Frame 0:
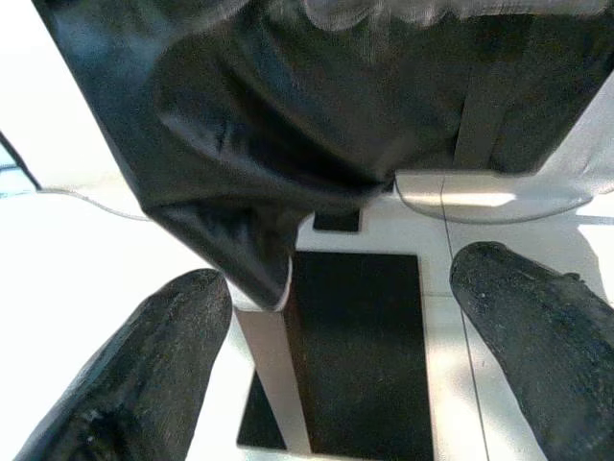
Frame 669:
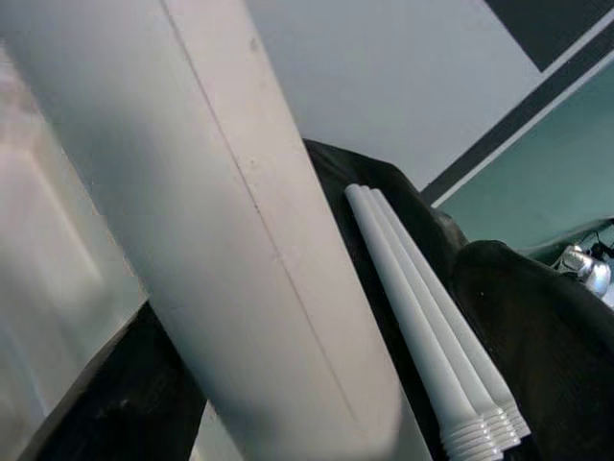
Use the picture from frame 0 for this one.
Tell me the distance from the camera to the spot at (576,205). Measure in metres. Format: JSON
{"value_m": 0.964}
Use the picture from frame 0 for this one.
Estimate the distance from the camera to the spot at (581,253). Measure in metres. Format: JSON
{"value_m": 0.859}
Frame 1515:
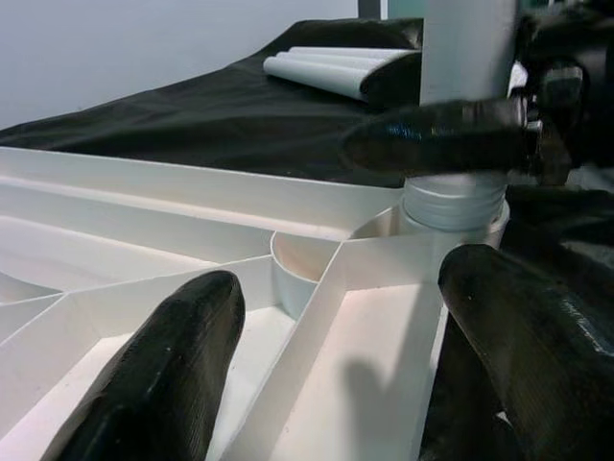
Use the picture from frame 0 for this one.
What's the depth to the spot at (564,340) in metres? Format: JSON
{"value_m": 0.064}
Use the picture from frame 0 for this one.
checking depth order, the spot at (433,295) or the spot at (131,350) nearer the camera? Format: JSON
{"value": "spot at (131,350)"}
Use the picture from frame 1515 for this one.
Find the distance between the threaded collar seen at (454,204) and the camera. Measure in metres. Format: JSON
{"value_m": 0.186}
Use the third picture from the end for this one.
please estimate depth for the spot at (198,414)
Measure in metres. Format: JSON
{"value_m": 0.085}
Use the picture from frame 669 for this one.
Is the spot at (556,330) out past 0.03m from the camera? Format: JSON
{"value": true}
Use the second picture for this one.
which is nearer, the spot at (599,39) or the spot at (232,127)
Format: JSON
{"value": "spot at (232,127)"}
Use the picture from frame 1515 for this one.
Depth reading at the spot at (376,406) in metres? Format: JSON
{"value_m": 0.151}
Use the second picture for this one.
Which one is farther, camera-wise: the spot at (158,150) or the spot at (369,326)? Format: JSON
{"value": "spot at (369,326)"}
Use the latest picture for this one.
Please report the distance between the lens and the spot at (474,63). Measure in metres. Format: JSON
{"value_m": 0.149}
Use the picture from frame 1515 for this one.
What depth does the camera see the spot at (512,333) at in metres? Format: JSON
{"value_m": 0.073}
